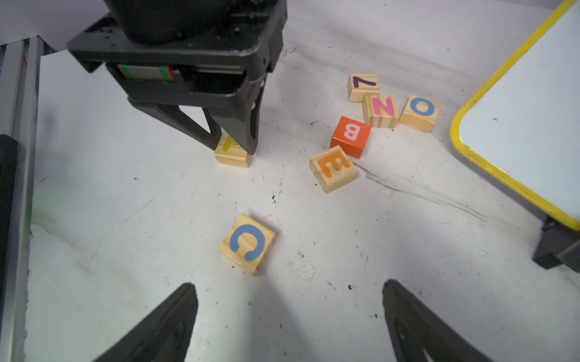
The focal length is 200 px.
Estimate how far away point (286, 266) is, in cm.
14.8
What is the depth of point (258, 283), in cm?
14.3
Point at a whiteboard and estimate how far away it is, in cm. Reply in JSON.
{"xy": [518, 126], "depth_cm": 15.3}
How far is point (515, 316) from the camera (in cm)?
13.2
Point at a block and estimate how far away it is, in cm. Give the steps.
Location: (335, 175)
Endpoints: (315, 177), (349, 159)
Size in the image = √((349 - 315)² + (177 - 159)²) = 38 px
Actual size ≈ 3.2 cm
Distance from the camera = focal length · actual size / size in the image = 200 · 3.2 / 38 = 16.8 cm
